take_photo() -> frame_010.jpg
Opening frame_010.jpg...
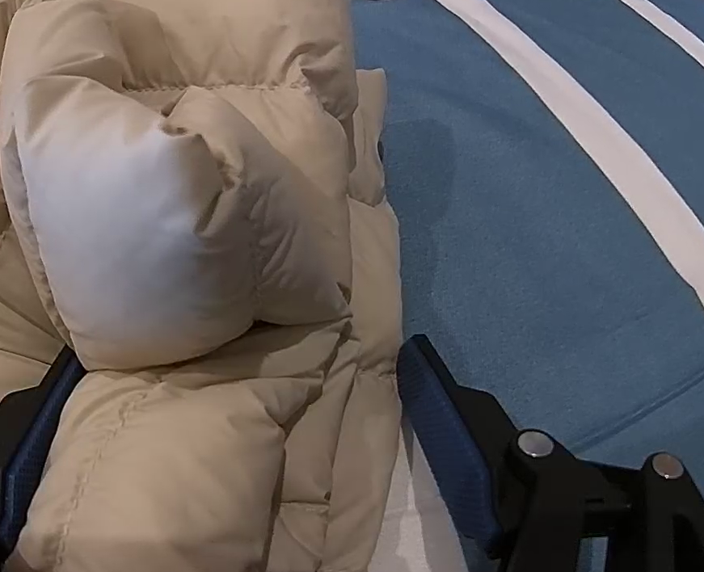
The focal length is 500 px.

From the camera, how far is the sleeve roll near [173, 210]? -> around 6.3 cm
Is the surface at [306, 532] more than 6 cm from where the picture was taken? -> yes
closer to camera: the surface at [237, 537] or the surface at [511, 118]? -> the surface at [237, 537]
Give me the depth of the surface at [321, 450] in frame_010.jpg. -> around 9.2 cm
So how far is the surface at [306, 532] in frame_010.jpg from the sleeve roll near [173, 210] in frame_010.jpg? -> around 6.2 cm
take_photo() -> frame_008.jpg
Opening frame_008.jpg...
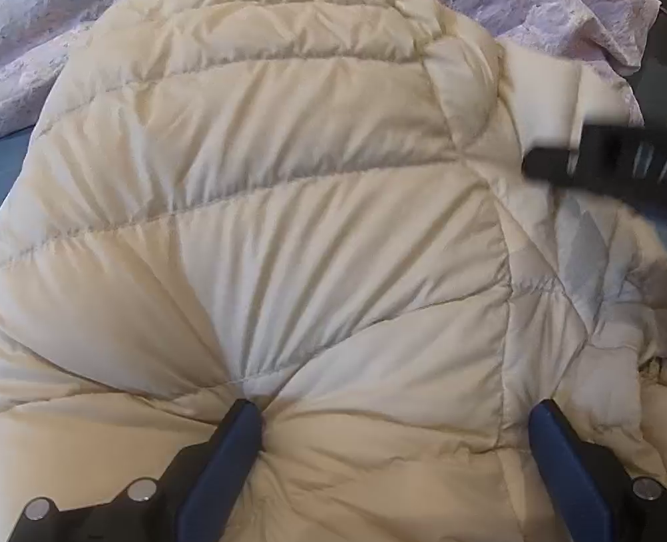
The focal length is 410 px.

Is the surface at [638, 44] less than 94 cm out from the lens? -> yes
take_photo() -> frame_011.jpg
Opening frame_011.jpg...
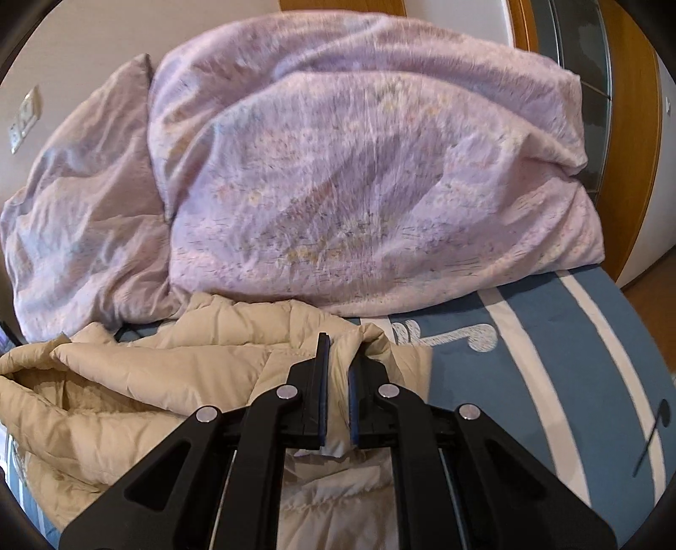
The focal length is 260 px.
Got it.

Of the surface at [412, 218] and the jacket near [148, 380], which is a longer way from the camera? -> the surface at [412, 218]
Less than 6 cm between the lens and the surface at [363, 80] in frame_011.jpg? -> no
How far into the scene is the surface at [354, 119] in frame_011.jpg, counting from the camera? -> around 16.5 cm
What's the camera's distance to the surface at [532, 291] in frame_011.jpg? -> around 23.2 cm
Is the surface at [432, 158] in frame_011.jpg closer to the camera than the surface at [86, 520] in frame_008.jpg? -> no
